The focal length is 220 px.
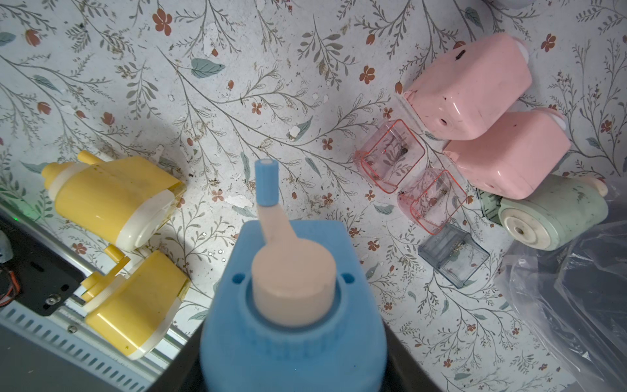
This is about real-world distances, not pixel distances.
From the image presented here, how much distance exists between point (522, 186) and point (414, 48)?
166mm

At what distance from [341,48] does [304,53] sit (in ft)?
0.126

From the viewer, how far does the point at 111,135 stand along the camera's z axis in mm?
226

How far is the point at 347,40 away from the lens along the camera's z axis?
226 millimetres

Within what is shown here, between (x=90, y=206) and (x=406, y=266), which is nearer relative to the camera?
(x=90, y=206)

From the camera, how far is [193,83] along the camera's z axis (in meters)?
0.221

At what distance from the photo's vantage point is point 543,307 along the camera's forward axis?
26.3 centimetres

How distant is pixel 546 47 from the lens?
0.249 meters

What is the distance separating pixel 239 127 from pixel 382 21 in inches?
7.10

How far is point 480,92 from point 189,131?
26.8 cm

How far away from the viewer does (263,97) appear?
0.232 metres

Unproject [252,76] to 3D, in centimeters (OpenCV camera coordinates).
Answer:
(-4.7, -11.3, 22.5)

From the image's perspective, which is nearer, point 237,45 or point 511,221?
point 237,45

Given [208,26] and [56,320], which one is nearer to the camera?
[208,26]

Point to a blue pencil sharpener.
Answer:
(291, 299)

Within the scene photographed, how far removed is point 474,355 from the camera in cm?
38.0

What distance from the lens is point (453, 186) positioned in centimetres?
28.5

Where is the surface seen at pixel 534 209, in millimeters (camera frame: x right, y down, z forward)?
(239, 15, 220)
